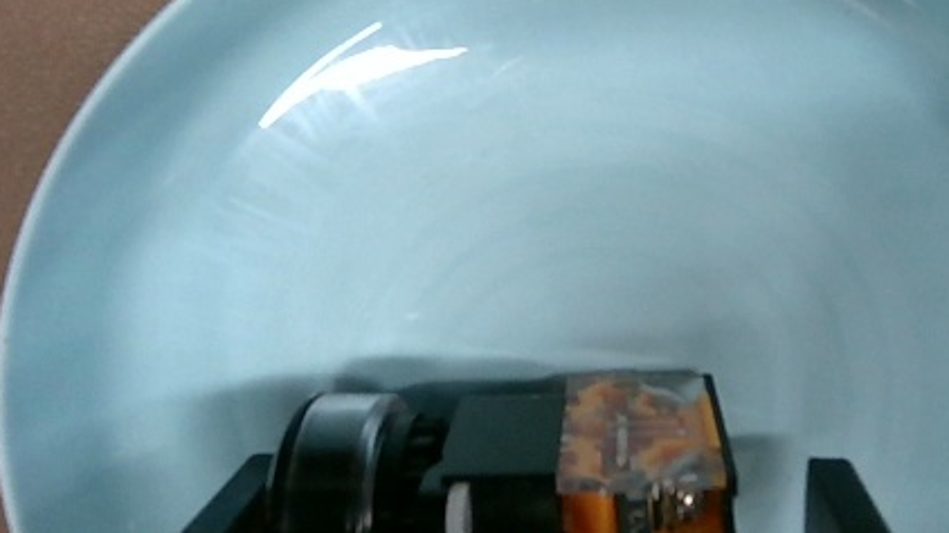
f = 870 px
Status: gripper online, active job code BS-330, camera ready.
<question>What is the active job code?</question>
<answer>The active job code is BS-330.</answer>
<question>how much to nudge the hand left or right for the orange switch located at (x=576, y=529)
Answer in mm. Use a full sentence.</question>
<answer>Relative to the jaws, the side-to-side position of the orange switch located at (x=576, y=529) is 6 mm to the right.</answer>
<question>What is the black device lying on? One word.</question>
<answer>Plate</answer>
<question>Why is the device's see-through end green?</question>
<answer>It's orange, not green.</answer>
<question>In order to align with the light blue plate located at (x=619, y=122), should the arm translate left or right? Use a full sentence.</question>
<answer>From the hand's current position, the light blue plate located at (x=619, y=122) is to the right.</answer>
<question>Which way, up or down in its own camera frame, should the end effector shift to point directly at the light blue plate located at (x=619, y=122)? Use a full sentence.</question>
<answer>From the wrist cam's viewpoint, getting the tool on the light blue plate located at (x=619, y=122) means going up.</answer>
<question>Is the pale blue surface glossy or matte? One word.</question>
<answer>Glossy</answer>
